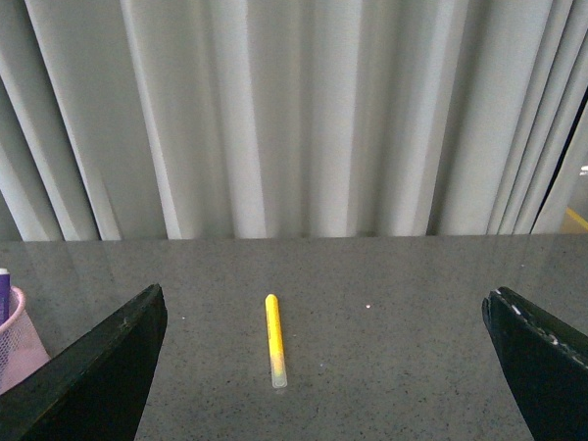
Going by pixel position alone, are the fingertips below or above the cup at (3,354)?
above
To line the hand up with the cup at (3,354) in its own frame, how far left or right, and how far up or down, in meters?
left by 0.273 meters, then down by 0.227 meters
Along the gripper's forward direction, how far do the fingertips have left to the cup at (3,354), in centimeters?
16.8 centimeters
